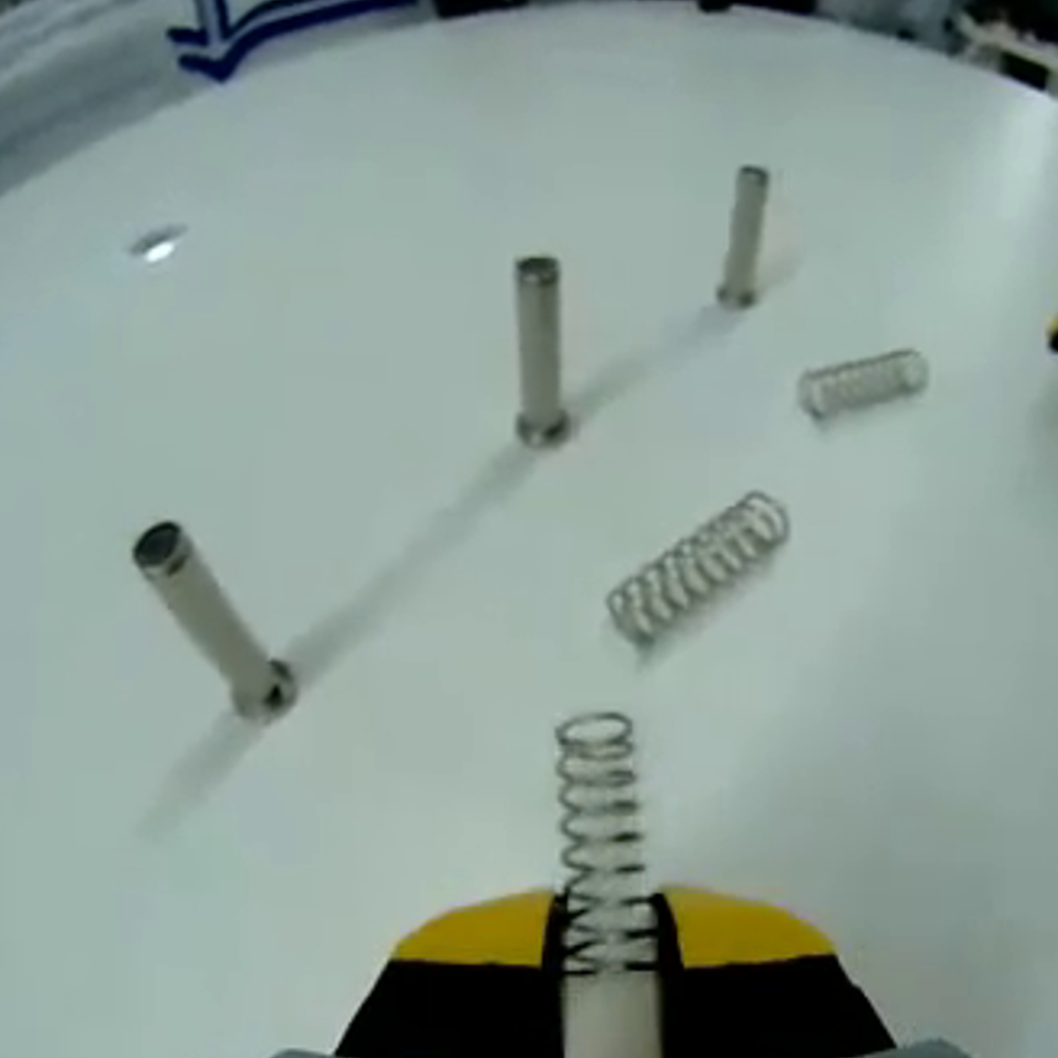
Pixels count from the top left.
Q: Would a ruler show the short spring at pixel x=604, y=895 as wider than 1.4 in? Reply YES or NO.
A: NO
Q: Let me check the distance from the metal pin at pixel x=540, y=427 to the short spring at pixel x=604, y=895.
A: ~0.13 m
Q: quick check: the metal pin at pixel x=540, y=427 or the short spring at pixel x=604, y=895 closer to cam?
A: the short spring
